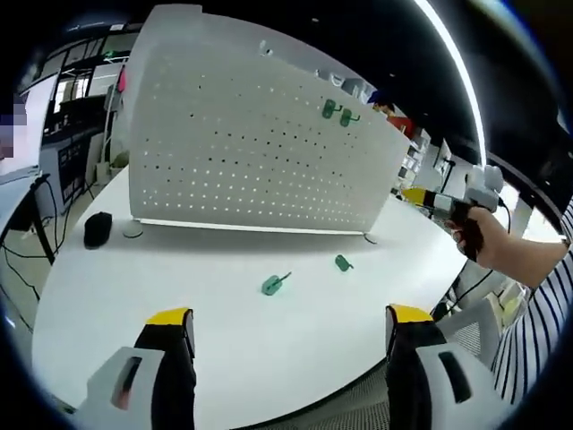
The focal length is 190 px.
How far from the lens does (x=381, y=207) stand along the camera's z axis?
602 mm

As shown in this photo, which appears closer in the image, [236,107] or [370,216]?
[236,107]

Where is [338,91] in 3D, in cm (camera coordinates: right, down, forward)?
(10.8, -27.7, 33.0)

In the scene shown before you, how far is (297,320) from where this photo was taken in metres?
0.268

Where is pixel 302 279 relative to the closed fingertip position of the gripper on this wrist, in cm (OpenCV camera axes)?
(2.9, 6.3, 23.2)

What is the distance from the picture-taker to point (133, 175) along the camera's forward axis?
267mm

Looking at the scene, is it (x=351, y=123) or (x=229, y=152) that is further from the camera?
(x=351, y=123)

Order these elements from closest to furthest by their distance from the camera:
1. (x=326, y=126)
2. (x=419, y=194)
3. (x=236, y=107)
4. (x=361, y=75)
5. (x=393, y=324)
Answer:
(x=393, y=324), (x=419, y=194), (x=236, y=107), (x=326, y=126), (x=361, y=75)

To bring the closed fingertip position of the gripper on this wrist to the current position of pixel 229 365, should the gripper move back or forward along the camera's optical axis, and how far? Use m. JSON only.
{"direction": "forward", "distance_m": 0.049}

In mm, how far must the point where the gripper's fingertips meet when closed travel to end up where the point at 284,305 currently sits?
184

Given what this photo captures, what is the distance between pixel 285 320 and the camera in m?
0.261

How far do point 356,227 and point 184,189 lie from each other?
51.6 centimetres

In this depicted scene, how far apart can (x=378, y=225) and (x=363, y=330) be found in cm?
59.9

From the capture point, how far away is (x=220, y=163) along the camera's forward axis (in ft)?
1.093

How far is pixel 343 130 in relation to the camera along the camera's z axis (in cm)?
38.8

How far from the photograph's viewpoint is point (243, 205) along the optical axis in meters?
0.401

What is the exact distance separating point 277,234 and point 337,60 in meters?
3.440

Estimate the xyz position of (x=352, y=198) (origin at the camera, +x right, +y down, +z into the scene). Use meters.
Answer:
(0.182, -0.063, 0.520)

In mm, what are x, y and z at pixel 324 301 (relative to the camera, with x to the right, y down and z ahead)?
(65, 147, 320)

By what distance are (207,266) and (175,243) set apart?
0.277 feet

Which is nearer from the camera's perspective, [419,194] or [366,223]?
[419,194]

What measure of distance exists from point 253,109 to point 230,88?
0.061 metres

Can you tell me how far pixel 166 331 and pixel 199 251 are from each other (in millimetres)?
280

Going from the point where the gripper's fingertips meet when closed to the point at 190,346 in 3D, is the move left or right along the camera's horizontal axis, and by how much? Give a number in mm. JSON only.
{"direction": "left", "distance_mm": 50}

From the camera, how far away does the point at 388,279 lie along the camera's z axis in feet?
1.427

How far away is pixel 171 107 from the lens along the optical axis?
0.238 metres

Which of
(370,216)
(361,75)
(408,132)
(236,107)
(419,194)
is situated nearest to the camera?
(419,194)
